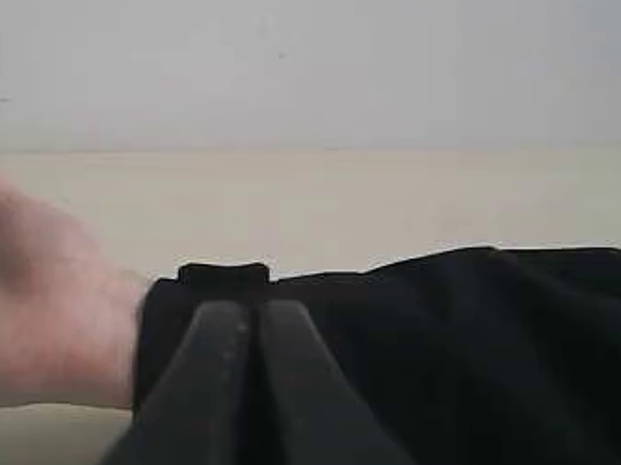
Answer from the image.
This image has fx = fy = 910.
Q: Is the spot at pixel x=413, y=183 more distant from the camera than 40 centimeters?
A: Yes.
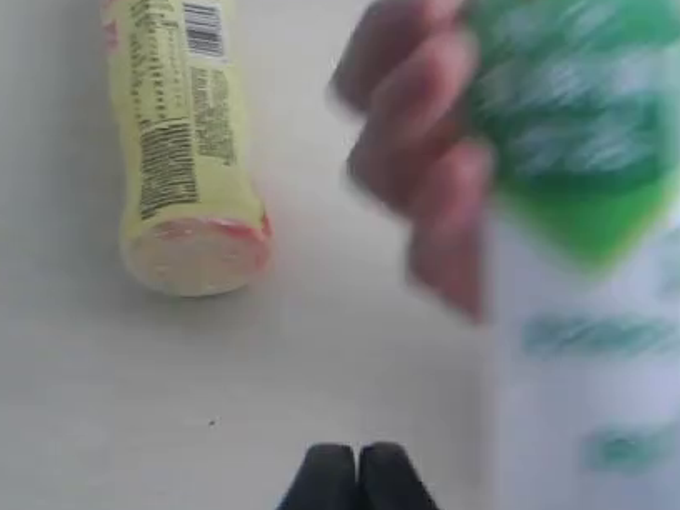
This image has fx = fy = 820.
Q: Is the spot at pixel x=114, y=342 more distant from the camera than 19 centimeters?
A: Yes.
